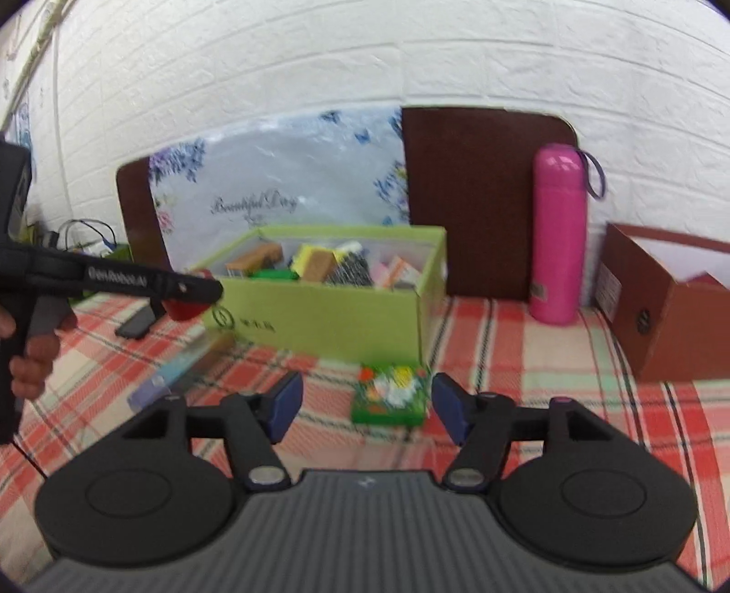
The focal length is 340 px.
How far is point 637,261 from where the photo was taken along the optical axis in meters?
0.258

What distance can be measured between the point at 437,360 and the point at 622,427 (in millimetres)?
192

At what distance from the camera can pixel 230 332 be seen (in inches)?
14.58

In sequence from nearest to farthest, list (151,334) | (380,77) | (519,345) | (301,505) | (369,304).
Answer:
(301,505)
(369,304)
(519,345)
(380,77)
(151,334)

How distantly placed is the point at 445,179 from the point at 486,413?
0.348m

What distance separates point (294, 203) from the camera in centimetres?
45.7

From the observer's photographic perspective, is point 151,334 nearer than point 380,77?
No

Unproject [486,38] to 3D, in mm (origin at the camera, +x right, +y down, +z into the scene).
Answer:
(141, -308, 299)

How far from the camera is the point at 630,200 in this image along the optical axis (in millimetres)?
326

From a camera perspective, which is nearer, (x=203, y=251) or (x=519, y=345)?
(x=519, y=345)

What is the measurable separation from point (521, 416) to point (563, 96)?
39.8cm

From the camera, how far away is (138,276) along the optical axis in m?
0.147

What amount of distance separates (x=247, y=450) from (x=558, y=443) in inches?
2.73

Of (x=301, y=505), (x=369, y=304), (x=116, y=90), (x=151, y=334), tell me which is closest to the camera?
(x=301, y=505)

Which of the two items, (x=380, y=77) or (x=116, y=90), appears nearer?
(x=380, y=77)

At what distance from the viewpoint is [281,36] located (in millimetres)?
366

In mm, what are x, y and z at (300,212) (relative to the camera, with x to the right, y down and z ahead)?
(-94, -119, 460)

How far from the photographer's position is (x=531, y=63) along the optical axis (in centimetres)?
29.6

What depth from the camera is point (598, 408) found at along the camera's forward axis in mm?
233

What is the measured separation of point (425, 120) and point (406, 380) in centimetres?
29.0

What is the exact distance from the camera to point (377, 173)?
0.403 m

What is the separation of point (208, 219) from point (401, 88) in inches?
14.64

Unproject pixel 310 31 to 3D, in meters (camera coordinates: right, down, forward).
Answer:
(-0.078, -0.363, 0.353)
